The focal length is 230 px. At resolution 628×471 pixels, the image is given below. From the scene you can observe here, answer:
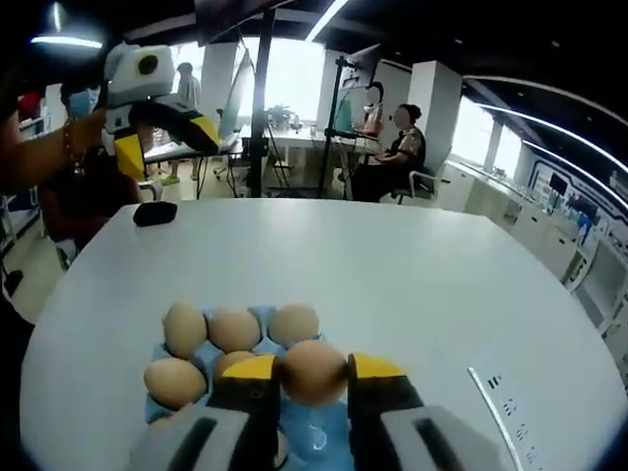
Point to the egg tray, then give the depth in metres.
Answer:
(322, 441), 0.102 metres

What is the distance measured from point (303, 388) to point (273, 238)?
281 mm

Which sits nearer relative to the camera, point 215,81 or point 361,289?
point 361,289

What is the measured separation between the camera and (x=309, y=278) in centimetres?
28.3

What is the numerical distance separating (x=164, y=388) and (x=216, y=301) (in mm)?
135

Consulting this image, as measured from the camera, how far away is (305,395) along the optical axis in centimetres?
9.2

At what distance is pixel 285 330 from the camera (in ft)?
0.54

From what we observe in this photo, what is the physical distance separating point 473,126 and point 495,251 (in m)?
5.31

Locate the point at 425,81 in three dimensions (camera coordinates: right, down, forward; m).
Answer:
(1.929, -2.737, 2.906)

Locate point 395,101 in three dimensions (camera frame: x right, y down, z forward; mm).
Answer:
(1575, -2659, 3633)

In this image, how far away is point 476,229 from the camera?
54.6 centimetres

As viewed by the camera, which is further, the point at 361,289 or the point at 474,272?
the point at 474,272

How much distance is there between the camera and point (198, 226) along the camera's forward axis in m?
0.36

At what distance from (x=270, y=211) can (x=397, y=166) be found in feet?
5.20

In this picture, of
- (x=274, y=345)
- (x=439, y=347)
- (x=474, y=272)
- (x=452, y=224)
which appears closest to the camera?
(x=274, y=345)

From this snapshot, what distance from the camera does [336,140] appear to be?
1689 millimetres

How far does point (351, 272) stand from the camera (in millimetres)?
304

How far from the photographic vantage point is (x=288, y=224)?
0.40m
